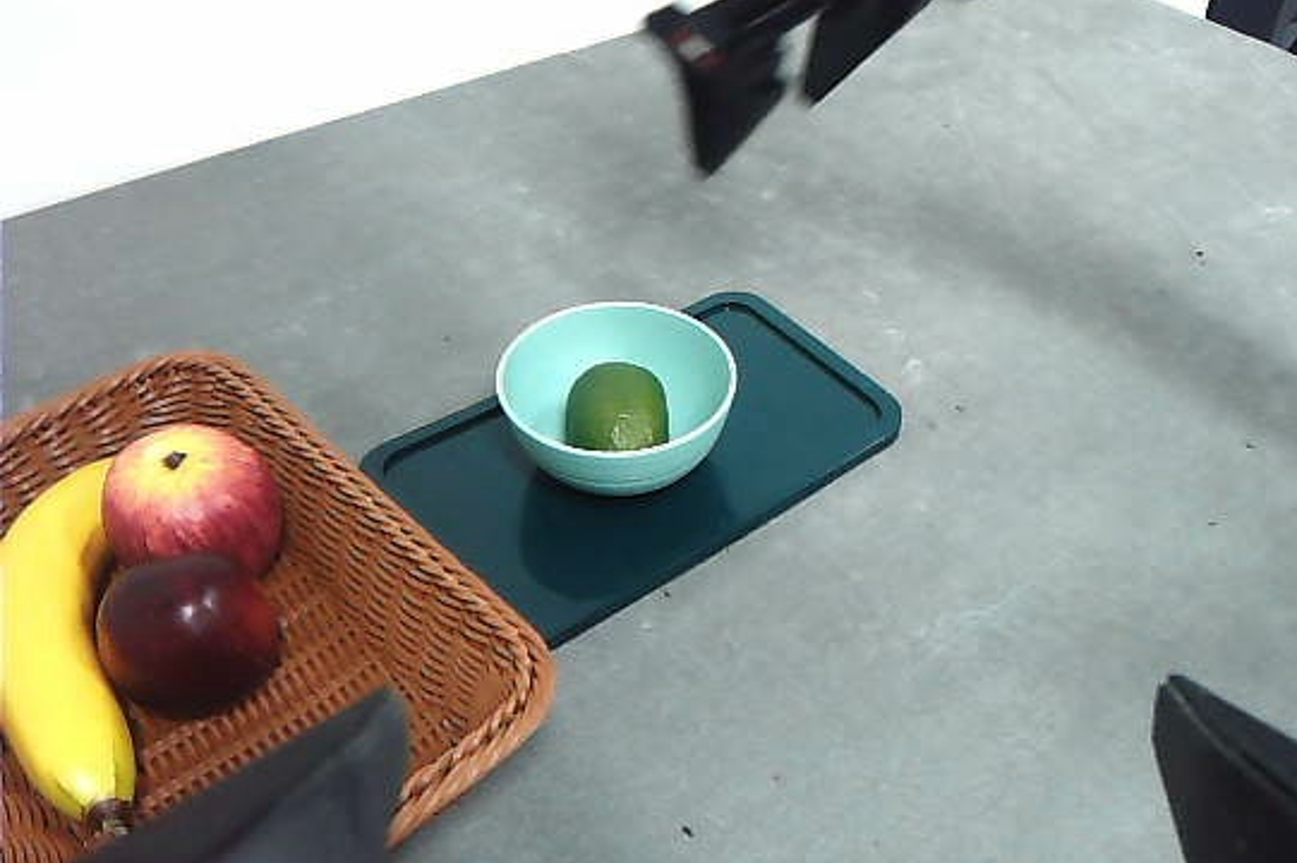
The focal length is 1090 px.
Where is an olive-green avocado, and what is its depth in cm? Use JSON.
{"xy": [614, 406], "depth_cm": 55.2}
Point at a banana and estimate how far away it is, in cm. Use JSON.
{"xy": [51, 641], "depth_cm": 43.0}
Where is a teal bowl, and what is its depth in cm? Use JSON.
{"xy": [557, 367], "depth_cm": 57.8}
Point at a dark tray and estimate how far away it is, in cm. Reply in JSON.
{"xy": [792, 430], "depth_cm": 60.9}
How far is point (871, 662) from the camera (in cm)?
50.5
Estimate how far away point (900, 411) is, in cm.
62.3
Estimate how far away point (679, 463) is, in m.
0.544
